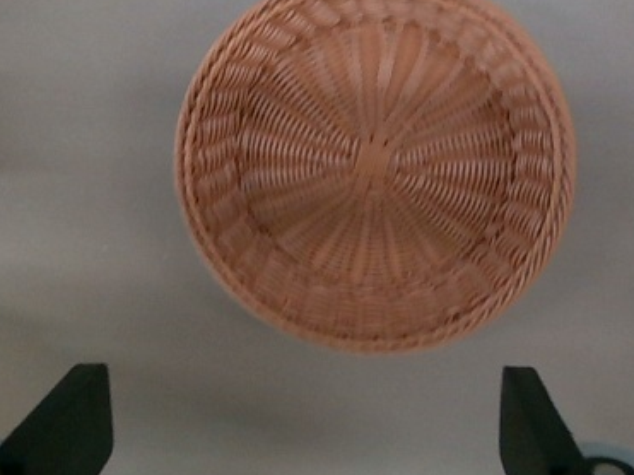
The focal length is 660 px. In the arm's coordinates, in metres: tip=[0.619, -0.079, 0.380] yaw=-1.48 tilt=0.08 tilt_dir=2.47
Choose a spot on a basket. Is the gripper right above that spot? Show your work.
Basket: pixel (373, 156)
Where the gripper would land: (366, 127)
Gap right in the image ~ 0.004 m
Gap up in the image ~ -0.022 m
Image right, in the arm's axes = (cos(yaw), sin(yaw)) = (cos(-1.48), sin(-1.48)) = (0.091, -0.996)
Image up, in the arm's axes = (-sin(yaw), cos(yaw)) = (0.996, 0.091)
Move = gap right * image right + gap up * image up = 0.004 * (0.091, -0.996) + (-0.022) * (0.996, 0.091) = (-0.022, -0.006) m
Target = tip + move = (0.619, -0.079) + (-0.022, -0.006) = (0.597, -0.085) m
Length of the move = sqrt((-0.022)**2 + (-0.006)**2) = 0.023 m
Lined up (within 0.02 m)? 0.023 >= 0.02, so no
